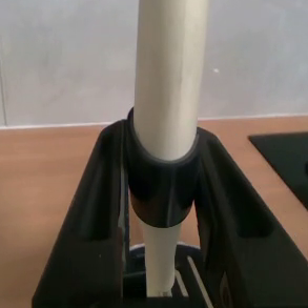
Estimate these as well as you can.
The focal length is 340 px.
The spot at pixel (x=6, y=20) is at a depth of 543 mm.
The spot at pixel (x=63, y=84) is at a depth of 654 mm.
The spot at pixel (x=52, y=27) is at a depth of 575 mm.
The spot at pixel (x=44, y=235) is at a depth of 469 mm.
